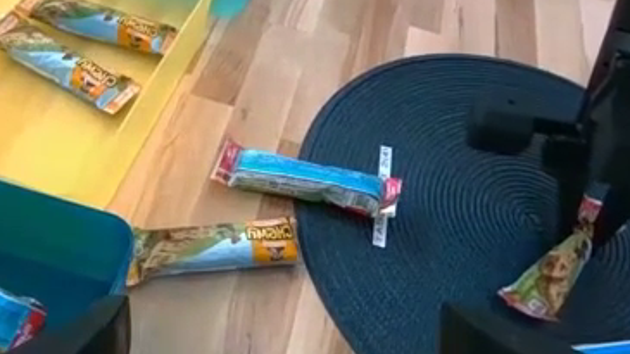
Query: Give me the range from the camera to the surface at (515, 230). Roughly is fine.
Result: Approx. 45 cm
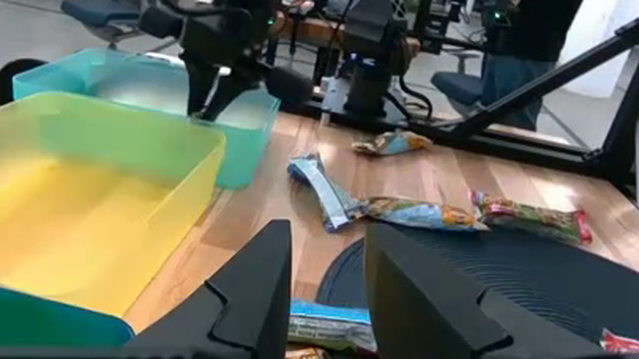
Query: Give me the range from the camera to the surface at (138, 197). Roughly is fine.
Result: Approx. 46 cm
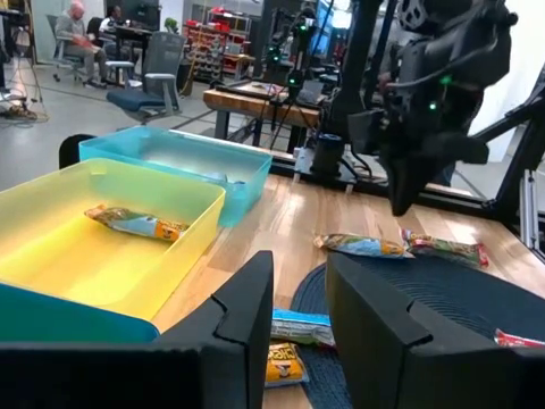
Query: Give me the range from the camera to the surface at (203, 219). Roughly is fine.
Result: Approx. 40 cm
